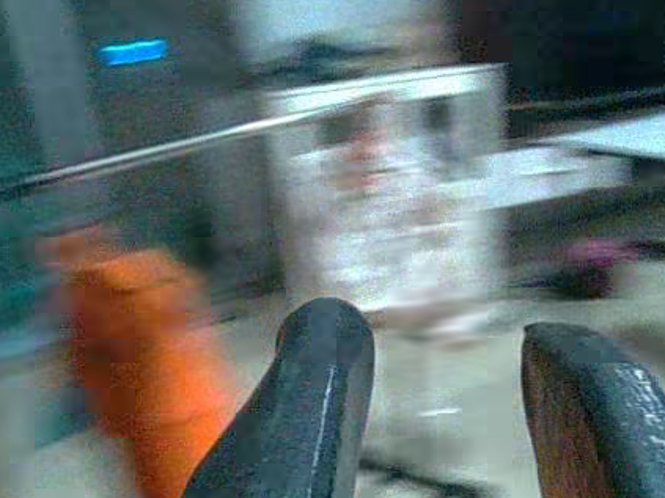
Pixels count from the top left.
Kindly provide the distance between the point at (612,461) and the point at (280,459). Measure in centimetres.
3.3 centimetres
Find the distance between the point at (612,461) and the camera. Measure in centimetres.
6.1 centimetres
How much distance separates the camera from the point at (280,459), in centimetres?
6.3 centimetres
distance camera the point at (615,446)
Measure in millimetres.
62 millimetres
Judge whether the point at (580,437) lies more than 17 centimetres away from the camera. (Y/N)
N
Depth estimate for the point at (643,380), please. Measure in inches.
2.8 inches
